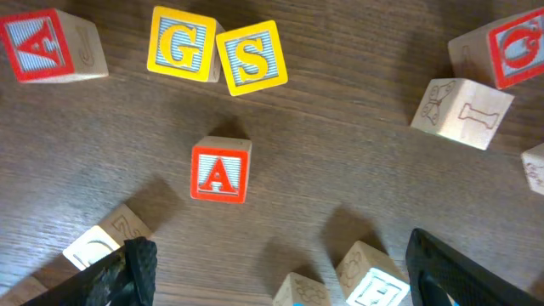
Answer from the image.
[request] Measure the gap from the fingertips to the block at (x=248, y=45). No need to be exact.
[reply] 0.10 m
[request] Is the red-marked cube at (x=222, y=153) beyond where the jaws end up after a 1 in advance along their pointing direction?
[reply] Yes
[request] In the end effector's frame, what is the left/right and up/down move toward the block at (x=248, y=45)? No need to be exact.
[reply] Left: 0.01 m and up: 0.06 m
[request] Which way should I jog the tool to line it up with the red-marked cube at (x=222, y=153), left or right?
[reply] Left
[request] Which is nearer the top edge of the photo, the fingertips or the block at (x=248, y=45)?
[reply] The block at (x=248, y=45)
